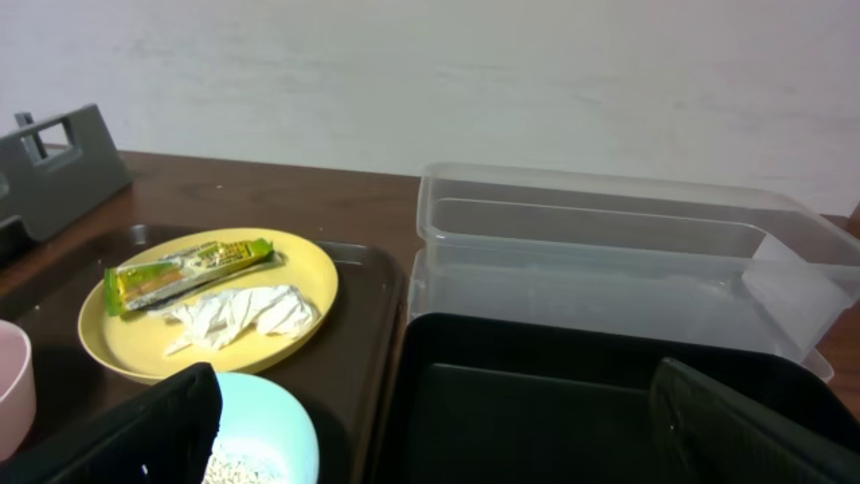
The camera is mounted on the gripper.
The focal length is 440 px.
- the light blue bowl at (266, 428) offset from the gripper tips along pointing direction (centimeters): 10
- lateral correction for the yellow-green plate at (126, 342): left
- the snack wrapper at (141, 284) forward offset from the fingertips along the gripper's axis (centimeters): 23
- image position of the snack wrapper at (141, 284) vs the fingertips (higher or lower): higher
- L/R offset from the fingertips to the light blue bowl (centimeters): left by 9
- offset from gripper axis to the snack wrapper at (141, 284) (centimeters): left by 23, then down by 10
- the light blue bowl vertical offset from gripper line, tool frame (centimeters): down by 12
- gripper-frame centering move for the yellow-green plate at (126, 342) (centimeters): left by 21, then down by 12
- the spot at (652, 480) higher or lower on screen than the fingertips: lower
